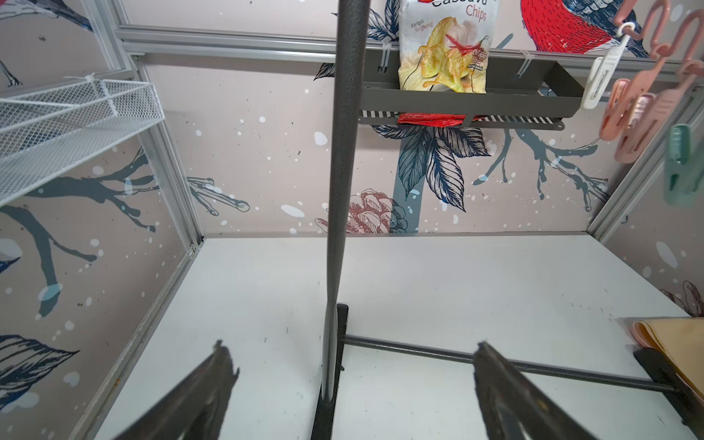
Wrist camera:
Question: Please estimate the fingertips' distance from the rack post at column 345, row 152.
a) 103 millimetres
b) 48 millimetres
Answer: a)

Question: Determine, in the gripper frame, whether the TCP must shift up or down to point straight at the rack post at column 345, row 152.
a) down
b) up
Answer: b)

